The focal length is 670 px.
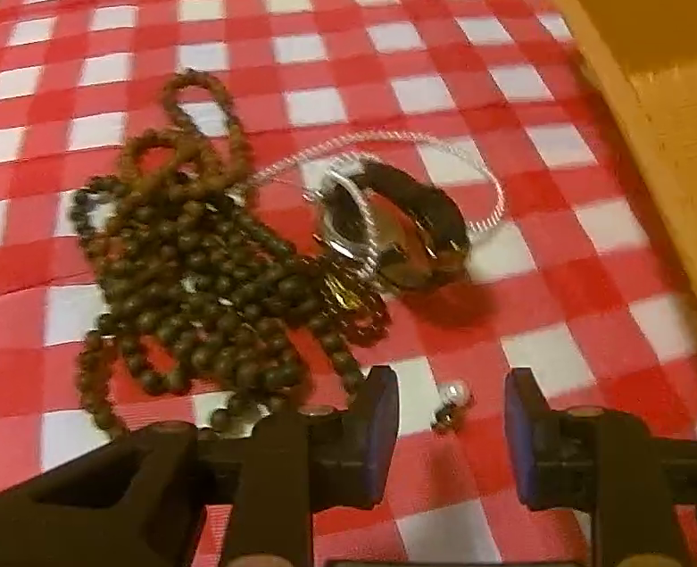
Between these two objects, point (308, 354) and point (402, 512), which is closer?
point (402, 512)

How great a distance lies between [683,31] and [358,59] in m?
0.181

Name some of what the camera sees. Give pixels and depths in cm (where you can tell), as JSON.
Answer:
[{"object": "thin silver chain", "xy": [385, 136]}, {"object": "small pearl earring", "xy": [453, 402], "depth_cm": 21.1}, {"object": "dark bangle", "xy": [411, 226]}]

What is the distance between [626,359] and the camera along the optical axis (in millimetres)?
225

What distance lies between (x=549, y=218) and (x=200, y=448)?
0.209 metres

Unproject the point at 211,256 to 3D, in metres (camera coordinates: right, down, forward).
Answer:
(-0.050, -0.009, 0.239)

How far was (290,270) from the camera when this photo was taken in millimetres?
231

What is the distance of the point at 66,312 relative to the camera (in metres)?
0.234

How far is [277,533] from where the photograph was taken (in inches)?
2.86

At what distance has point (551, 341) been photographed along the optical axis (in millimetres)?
232

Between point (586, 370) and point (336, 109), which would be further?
point (336, 109)

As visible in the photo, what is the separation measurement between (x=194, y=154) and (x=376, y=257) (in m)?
0.098

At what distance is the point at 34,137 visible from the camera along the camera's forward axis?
11.61 inches

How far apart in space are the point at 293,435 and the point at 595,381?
15.6cm

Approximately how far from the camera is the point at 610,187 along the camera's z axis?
0.281m

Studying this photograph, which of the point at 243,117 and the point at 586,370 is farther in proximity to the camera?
the point at 243,117

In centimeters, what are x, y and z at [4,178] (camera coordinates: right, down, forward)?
(-16.2, -4.4, 27.7)

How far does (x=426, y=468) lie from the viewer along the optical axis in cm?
20.3
